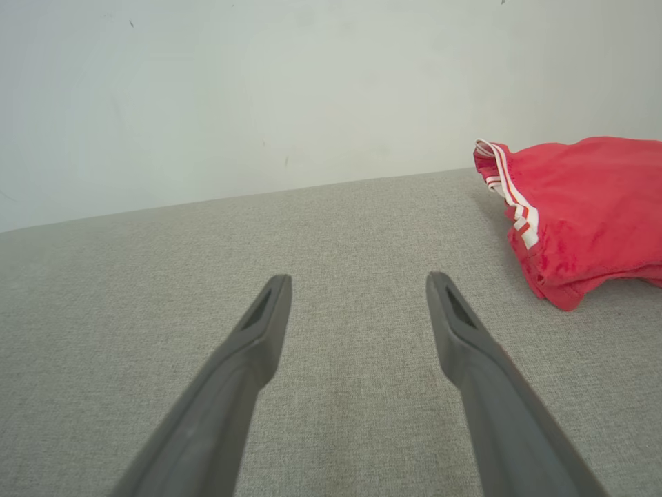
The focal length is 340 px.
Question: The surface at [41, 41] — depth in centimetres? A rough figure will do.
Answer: About 58 cm

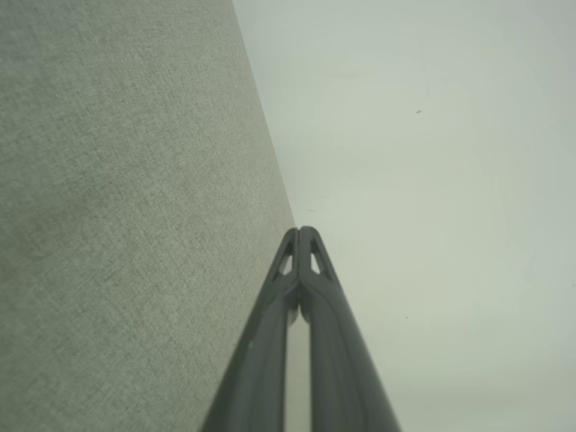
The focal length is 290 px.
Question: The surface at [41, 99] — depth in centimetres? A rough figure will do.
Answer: About 14 cm

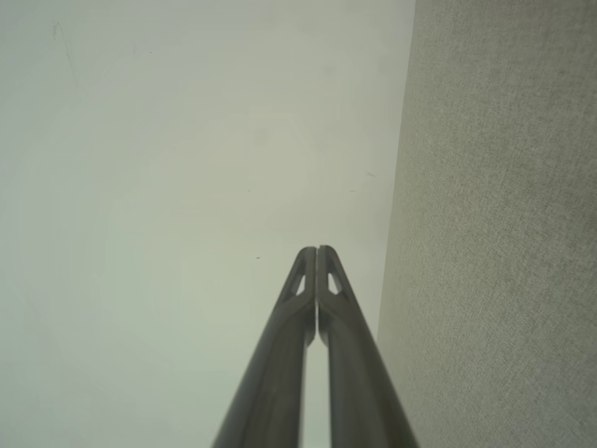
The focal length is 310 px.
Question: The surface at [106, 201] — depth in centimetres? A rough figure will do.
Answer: About 41 cm

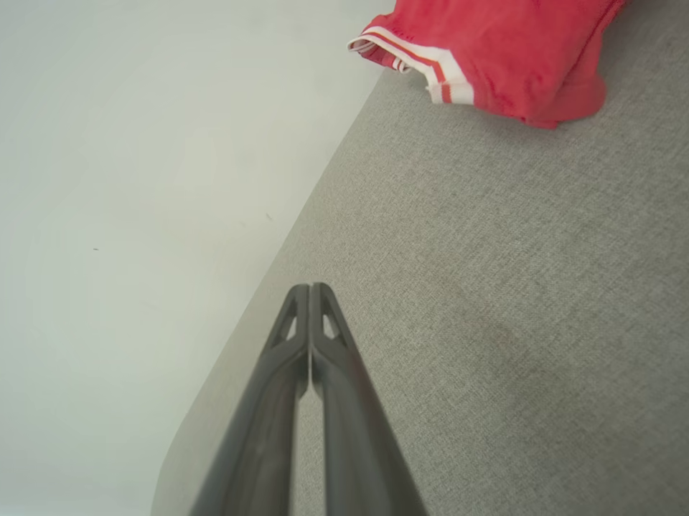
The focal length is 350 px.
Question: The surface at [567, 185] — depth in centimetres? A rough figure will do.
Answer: About 17 cm

